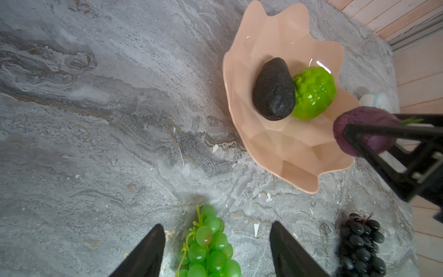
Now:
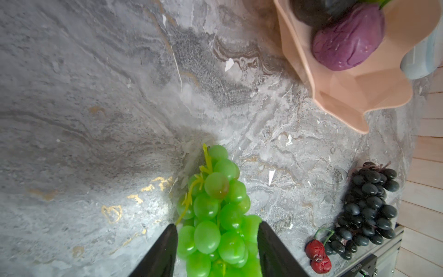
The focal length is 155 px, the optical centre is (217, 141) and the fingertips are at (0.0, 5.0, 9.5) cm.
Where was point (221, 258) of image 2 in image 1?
out of view
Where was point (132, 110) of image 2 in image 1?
[151, 184]
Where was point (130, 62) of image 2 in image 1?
[153, 155]
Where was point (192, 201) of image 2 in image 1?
[188, 249]
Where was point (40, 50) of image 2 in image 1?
[107, 156]
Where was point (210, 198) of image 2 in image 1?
[200, 246]
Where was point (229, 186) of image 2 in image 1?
[212, 236]
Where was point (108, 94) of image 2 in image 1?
[138, 175]
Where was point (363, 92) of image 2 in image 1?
[318, 158]
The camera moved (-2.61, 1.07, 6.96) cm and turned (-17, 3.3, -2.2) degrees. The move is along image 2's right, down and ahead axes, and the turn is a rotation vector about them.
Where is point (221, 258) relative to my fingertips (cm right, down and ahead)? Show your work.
Match in image 1: out of view, so can't triangulate
Depth ≈ 10.6 cm
Right of the camera ≈ 0.3 cm
Down from the camera ≈ 7.5 cm
From the fingertips = (right, down, depth) - fingertips = (0.3, 7.5, 10.6) - (0.0, 5.0, 9.5) = (0.3, 2.5, 1.1) cm
Between the fingers? no
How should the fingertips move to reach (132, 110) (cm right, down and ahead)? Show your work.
Match in image 1: (151, 184)
Lens distortion: small, but non-square pixels can throw off triangulation
Depth ≈ 11.7 cm
Right of the camera = (x - centre x) × depth / focal length = (132 - 217) × 11.7 / 155 = -6.4 cm
Down from the camera = (y - centre y) × depth / focal length = (110 - 141) × 11.7 / 155 = -2.3 cm
From the fingertips = (right, down, depth) - fingertips = (-6.4, -2.3, 11.7) - (0.0, 5.0, 9.5) = (-6.4, -7.3, 2.2) cm
Between the fingers? no
